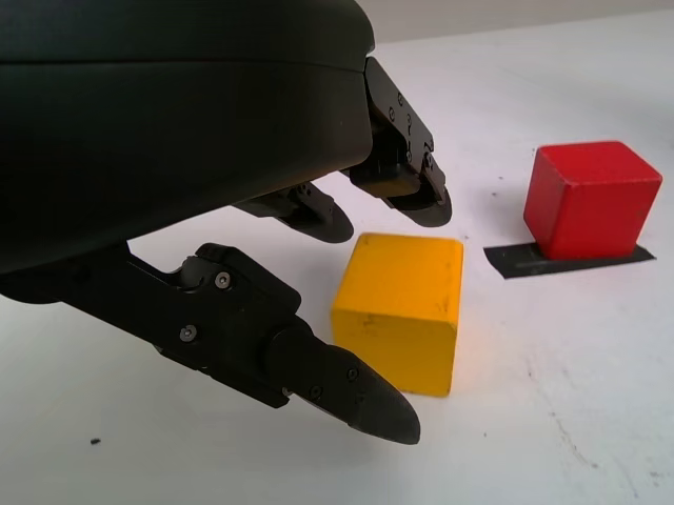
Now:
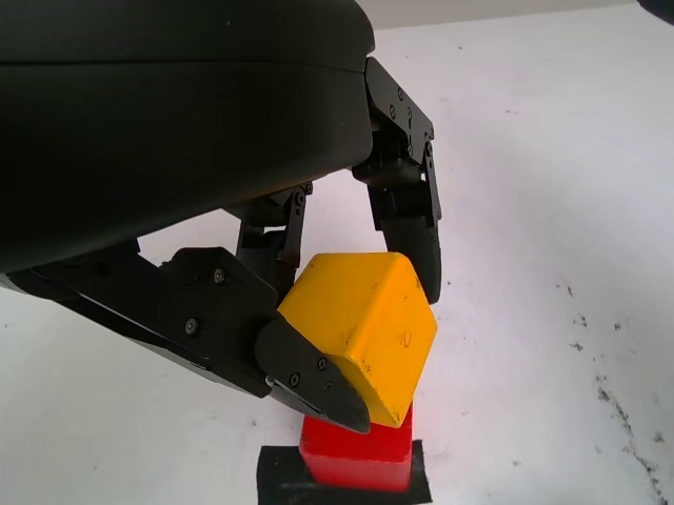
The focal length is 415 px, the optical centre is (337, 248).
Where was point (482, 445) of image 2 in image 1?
out of view
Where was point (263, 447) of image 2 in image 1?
[486, 249]
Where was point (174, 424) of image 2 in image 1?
hidden
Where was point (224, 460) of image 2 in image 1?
hidden
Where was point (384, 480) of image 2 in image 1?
[625, 225]
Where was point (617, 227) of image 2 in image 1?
out of view
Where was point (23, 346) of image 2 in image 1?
[208, 218]
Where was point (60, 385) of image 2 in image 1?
[261, 237]
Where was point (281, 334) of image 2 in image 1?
on the gripper
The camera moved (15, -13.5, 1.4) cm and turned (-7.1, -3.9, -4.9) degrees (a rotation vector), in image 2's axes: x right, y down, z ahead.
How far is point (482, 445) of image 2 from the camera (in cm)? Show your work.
In image 1: out of view, so can't triangulate
Depth ≈ 22.3 cm
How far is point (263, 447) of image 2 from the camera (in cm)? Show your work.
In image 1: (486, 249)
Lens distortion: small
Without the rotation = (486, 249) rotated by (7.1, 3.9, 4.9) degrees = (521, 211)
Shift in x = 521 - 263 = 258 px
Pixels from centre = 521 - 337 = 184 px
Depth = (focal length · move right - pixels from centre · move ahead) / shift = (415 · 15 - 184 · 1.4) / 258 = (6225 - 257.6) / 258 = 5967.4 / 258 = 23.1 cm
